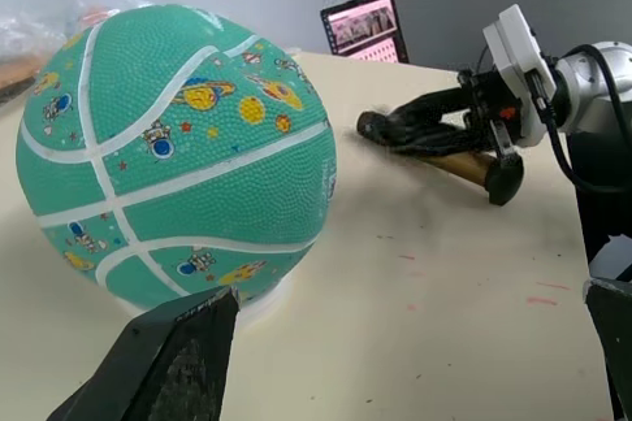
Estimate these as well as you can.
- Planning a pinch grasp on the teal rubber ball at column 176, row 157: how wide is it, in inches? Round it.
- 6in.
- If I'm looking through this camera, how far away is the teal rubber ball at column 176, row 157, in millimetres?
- 218mm.
